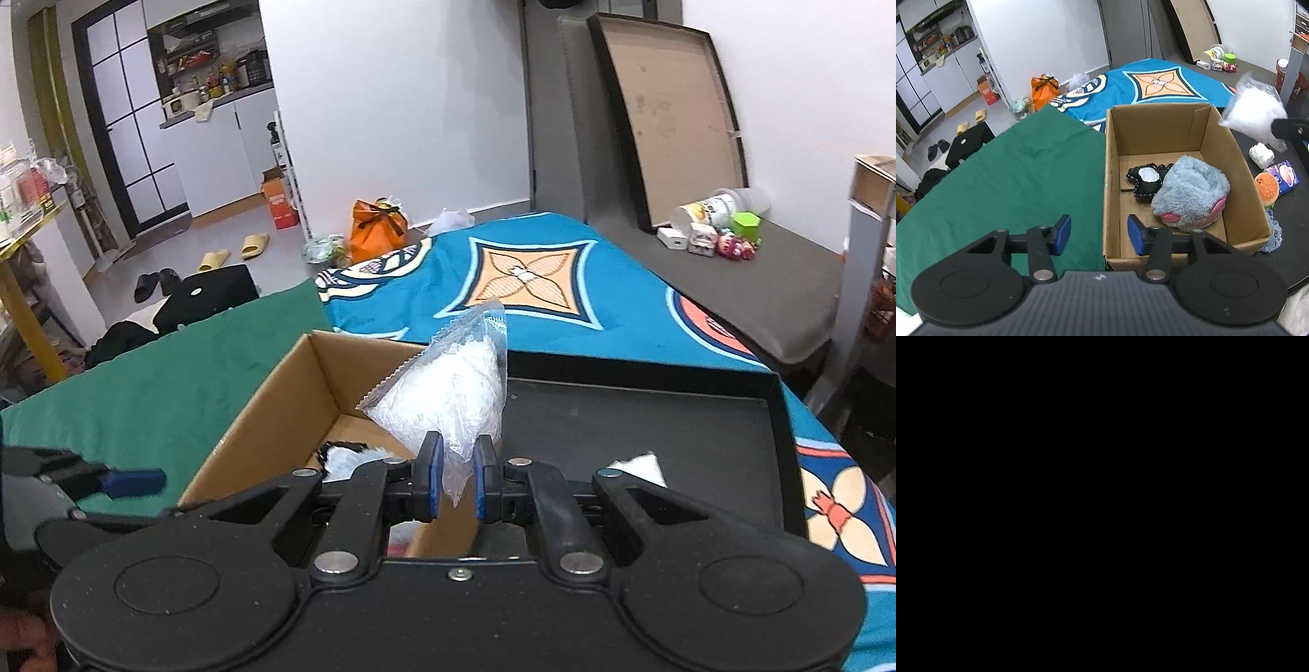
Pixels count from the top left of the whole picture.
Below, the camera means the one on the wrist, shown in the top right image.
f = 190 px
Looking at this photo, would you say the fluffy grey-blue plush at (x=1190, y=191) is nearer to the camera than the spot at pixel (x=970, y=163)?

yes

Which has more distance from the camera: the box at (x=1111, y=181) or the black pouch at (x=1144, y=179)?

the black pouch

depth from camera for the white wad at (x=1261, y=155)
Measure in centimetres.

roughly 23.9 centimetres

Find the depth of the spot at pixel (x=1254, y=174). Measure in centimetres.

roughly 25.0 centimetres

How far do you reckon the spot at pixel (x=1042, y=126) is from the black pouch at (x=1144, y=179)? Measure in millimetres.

roughly 300 millimetres

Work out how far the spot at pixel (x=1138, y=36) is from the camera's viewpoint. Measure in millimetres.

roughly 1099 millimetres

